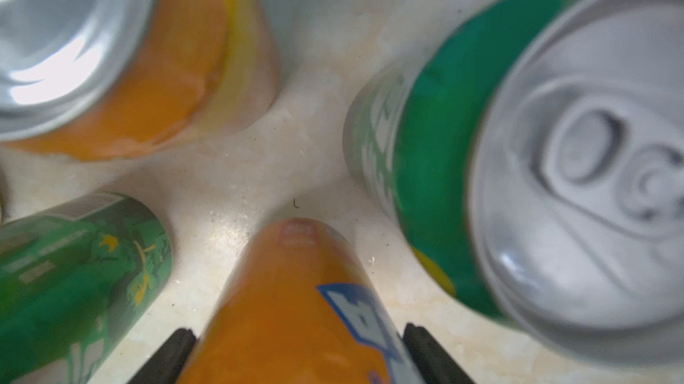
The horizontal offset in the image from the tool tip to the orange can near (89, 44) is 2.9 centimetres to the left.
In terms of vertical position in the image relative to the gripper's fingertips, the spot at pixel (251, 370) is further down.
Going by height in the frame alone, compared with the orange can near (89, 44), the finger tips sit lower.
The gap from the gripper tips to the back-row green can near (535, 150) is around 8.2 centimetres.
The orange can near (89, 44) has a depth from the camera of 4.0 centimetres.
